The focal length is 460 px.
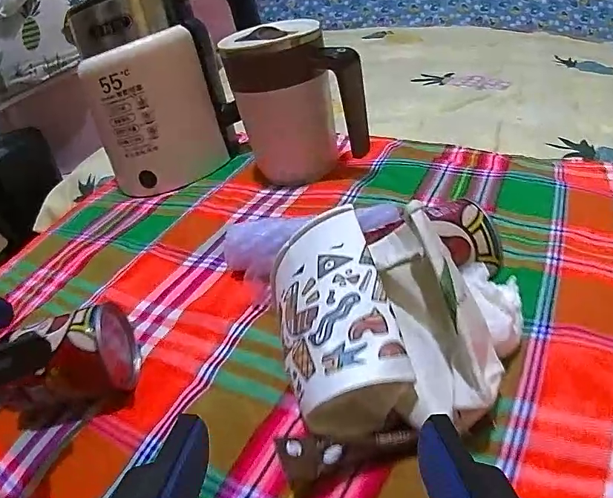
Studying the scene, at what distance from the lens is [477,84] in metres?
0.810

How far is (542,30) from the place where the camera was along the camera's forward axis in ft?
3.581

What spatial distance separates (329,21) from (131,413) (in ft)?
4.598

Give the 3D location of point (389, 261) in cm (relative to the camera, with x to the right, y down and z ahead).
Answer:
(3.4, 0.5, 18.7)

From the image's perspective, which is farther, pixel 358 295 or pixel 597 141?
pixel 597 141

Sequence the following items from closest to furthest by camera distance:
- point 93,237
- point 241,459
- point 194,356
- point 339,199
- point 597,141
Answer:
point 241,459
point 194,356
point 339,199
point 93,237
point 597,141

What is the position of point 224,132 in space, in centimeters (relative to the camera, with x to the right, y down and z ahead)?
(-8.5, -12.4, 46.7)

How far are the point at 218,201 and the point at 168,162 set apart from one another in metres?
0.083

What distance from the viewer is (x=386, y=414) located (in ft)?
0.559

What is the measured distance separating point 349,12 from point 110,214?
1.171 m

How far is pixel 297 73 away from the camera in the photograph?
0.340m

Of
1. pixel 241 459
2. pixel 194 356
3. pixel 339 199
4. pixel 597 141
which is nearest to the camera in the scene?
pixel 241 459

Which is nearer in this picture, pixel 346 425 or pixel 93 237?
pixel 346 425

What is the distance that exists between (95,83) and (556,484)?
463 mm

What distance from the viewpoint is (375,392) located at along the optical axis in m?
0.160

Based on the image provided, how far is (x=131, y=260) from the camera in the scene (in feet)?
1.137

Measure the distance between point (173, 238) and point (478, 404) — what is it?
0.274 meters

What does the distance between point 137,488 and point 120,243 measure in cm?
32.4

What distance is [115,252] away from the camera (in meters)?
0.363

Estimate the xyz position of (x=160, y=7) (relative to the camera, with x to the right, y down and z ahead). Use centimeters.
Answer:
(-13.6, -23.5, 37.8)

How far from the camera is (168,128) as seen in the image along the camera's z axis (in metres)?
0.419

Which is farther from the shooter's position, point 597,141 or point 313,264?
point 597,141

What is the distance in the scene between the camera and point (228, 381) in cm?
22.8
